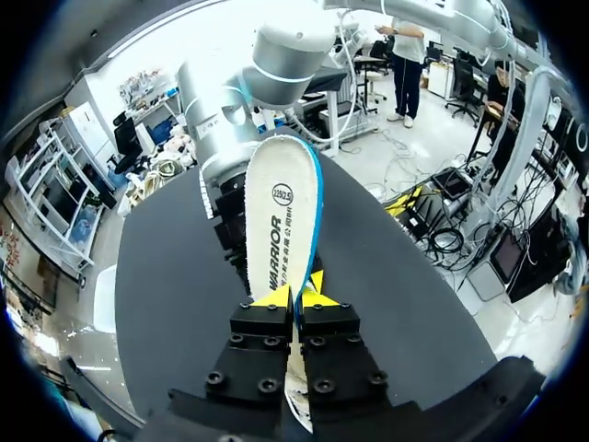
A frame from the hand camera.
| range the surface at 163,168 to the thin insole near 281,216 | 126 centimetres. |
| d_depth(the surface at 163,168, the thin insole near 281,216) | 89 centimetres. |
| camera range to the surface at 341,348 | 6 centimetres. |
| the surface at 349,228 distance from viewpoint | 33 centimetres. |
